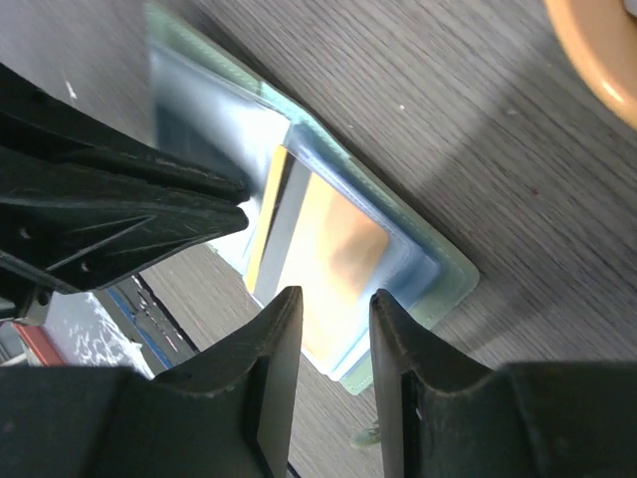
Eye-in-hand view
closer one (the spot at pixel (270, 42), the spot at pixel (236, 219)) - The spot at pixel (270, 42).
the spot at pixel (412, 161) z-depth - 13.3 cm.
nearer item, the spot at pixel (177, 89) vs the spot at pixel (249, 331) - The spot at pixel (249, 331).
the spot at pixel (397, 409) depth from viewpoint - 7.2 cm.
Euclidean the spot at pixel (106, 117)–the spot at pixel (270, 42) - 15.3 cm.
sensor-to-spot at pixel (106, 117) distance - 26.1 cm.
